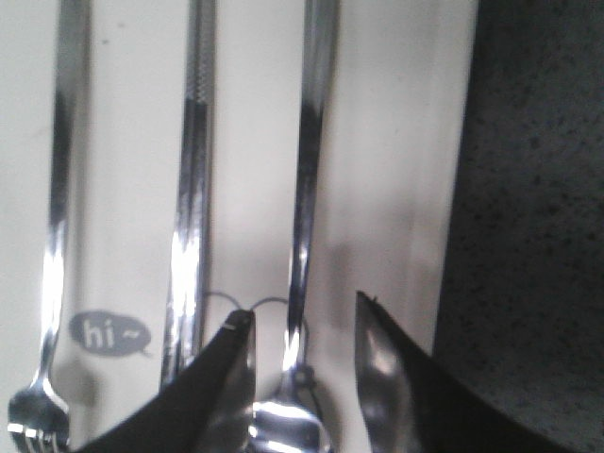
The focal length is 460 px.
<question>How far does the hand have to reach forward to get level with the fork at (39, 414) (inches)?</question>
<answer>1.1</answer>
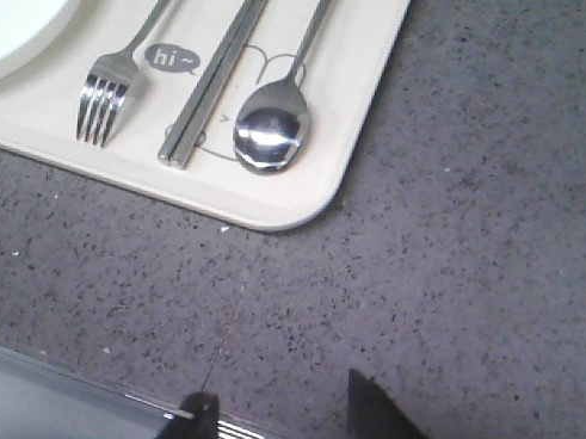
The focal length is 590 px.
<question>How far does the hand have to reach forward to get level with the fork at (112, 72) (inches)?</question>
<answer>8.7</answer>
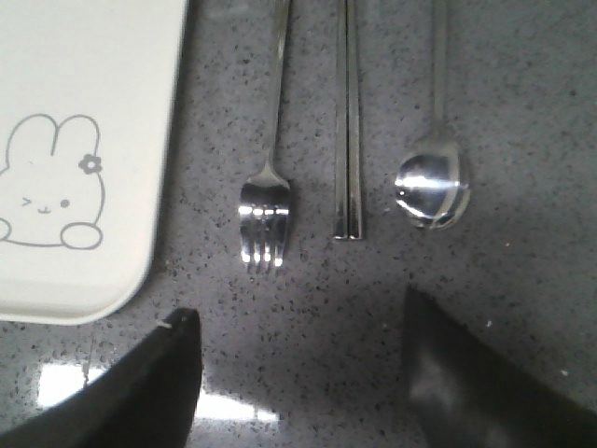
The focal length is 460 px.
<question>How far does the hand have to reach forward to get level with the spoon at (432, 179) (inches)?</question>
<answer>5.0</answer>
